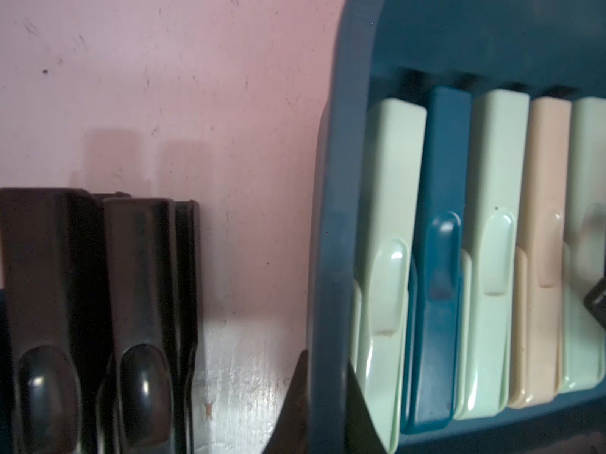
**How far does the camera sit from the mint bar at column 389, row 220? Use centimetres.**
~9.7 centimetres

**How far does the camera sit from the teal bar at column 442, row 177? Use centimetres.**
~10.4 centimetres

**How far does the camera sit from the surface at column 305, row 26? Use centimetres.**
~12.9 centimetres

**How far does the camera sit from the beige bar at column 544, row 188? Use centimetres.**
~11.2 centimetres

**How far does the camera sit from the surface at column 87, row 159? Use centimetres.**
~11.3 centimetres

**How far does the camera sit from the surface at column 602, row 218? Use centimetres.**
~11.7 centimetres

